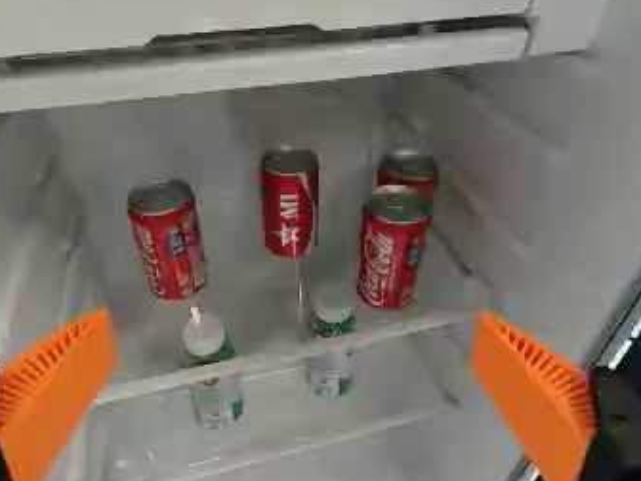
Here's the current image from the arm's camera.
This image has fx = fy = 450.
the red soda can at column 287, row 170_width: 0.053 metres.
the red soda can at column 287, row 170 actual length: 0.111 metres.
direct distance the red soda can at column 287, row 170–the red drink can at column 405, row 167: 0.111 metres.
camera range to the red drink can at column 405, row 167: 0.425 metres.
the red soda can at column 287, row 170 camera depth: 0.420 metres.
